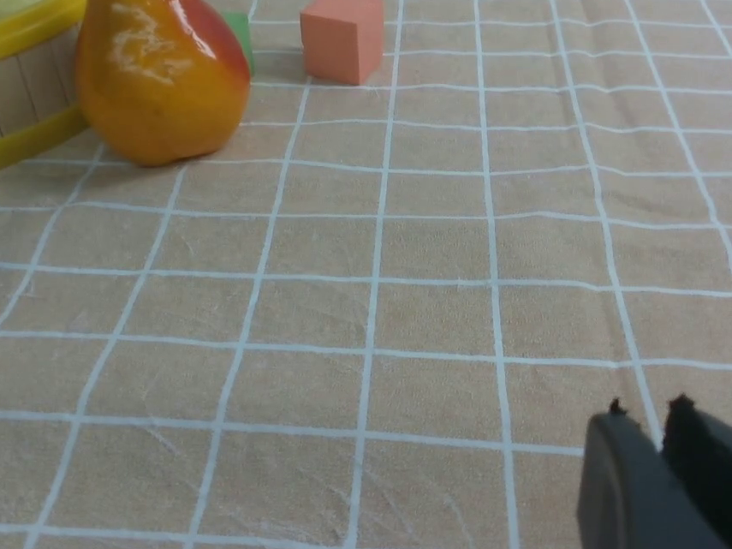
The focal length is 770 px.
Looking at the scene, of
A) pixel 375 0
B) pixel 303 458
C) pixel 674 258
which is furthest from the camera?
pixel 375 0

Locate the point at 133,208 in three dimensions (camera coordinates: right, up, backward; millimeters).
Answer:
(-112, 32, -372)

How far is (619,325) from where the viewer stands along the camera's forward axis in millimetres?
306

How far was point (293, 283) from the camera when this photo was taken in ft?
1.081

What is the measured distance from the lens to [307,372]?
293 mm

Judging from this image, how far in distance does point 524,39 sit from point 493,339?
10.12 inches

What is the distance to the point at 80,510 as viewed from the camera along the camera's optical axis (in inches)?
9.90

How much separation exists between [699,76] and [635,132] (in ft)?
0.243

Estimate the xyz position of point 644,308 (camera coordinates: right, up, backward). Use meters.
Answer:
(0.110, -0.014, -0.313)

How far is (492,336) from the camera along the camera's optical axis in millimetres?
304

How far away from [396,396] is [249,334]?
66 millimetres

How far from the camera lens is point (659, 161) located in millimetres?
388

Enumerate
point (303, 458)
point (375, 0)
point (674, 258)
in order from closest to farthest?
point (303, 458) < point (674, 258) < point (375, 0)

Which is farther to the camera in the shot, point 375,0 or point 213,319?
point 375,0

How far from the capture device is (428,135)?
0.412 meters

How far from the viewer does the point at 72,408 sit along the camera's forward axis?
0.283 metres

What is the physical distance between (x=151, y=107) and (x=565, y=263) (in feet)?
0.650

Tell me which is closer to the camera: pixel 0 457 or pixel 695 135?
pixel 0 457

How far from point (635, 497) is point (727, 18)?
0.491 metres

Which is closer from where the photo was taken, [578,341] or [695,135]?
[578,341]

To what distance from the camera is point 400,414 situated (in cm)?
27.7

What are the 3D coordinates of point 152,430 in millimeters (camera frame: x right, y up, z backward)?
(-76, -56, -274)

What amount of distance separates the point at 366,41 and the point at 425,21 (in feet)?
0.310
